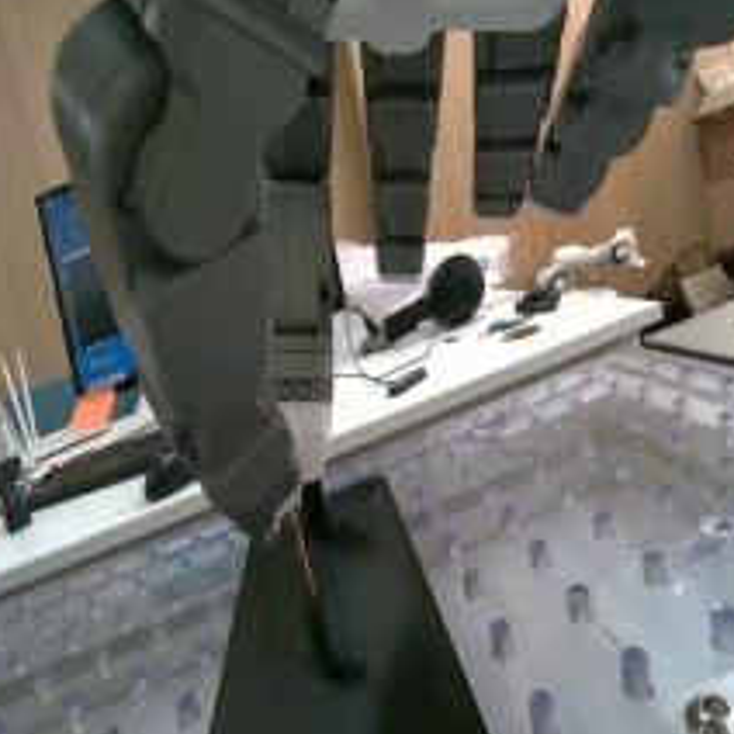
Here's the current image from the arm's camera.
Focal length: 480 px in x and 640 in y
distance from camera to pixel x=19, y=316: 2.452 m
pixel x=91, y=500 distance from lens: 0.672 m
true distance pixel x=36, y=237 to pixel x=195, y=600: 2.797 m
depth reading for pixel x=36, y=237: 2.423 m
